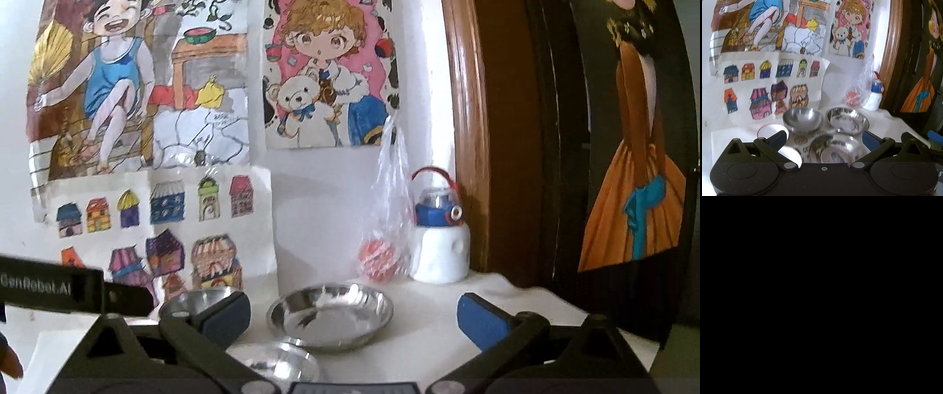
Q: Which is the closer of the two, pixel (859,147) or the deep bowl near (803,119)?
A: Comparing how far pixel (859,147) and the deep bowl near (803,119) are from the camera, the nearer is pixel (859,147).
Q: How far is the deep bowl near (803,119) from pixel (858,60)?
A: The Euclidean distance from the deep bowl near (803,119) to pixel (858,60) measures 39.5 cm.
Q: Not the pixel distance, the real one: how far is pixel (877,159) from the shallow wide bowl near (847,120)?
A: The real-world distance between pixel (877,159) and the shallow wide bowl near (847,120) is approximately 38.9 cm.
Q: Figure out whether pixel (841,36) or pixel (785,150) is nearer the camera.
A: Between pixel (785,150) and pixel (841,36), the one closer to the camera is pixel (785,150).
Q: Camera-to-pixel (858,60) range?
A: In camera coordinates, pixel (858,60) has a depth of 54.8 cm.
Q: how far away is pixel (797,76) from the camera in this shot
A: Seen from the camera, pixel (797,76) lies at a depth of 39.4 cm.
